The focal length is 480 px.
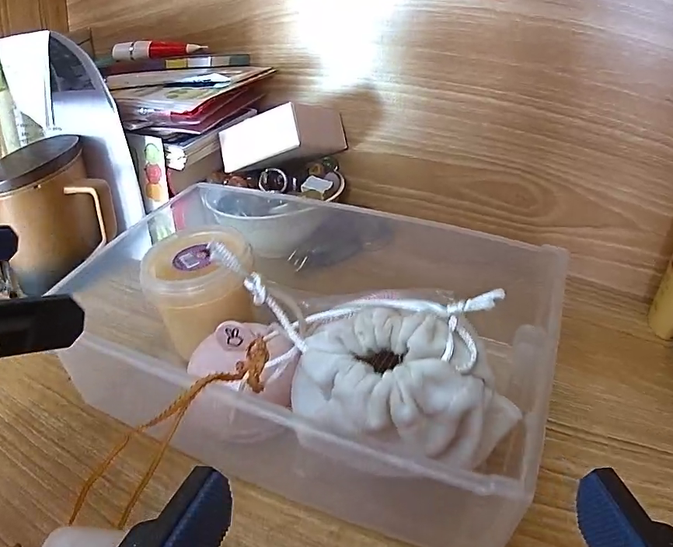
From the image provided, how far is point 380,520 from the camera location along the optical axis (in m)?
0.181

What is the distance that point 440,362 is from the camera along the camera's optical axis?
14.3 centimetres

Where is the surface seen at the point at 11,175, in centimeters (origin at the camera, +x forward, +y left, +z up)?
(29.6, 24.5, 8.3)

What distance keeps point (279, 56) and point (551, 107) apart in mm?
222

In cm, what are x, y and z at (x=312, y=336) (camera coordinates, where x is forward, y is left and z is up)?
(16.2, 0.8, -2.1)

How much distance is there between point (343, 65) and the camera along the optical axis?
0.361m

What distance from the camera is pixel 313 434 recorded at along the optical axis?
0.518 ft

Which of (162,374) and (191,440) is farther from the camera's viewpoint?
(191,440)

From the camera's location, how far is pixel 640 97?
0.268 metres

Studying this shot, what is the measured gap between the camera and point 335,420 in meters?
0.152

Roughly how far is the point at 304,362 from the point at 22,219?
28.6cm

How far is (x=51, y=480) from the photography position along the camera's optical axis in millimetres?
216

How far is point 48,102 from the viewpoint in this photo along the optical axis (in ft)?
0.864

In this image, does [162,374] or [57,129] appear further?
[57,129]

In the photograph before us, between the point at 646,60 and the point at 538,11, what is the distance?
0.264 ft

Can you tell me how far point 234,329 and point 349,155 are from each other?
0.715 ft

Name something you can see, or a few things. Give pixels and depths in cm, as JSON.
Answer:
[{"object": "bin", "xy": [510, 493], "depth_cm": 12.9}]

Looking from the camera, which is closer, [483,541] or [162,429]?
[483,541]
